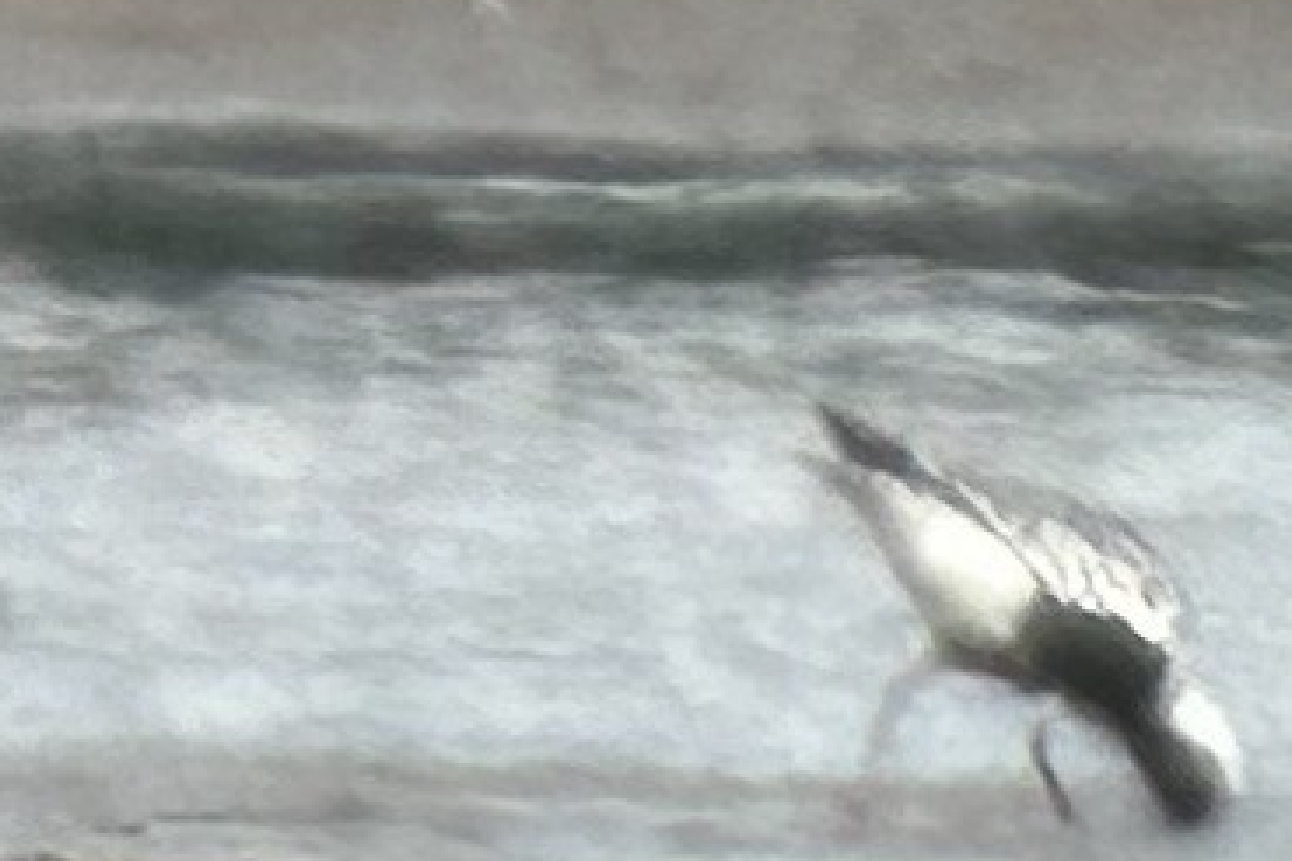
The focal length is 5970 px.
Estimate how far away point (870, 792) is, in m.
2.533
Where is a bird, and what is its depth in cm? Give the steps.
Pixel: (1038, 614)
Edge pixels: (817, 414), (1241, 785)
Size in the image = √((1241 - 817)² + (785 - 414)²) = 563 px
Physical size ≈ 23.8 cm
Distance = focal length × physical size / size in the image = 5970 × 23.8 / 563 = 252.4 cm
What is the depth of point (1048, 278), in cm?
253.3
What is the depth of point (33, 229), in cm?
253.4
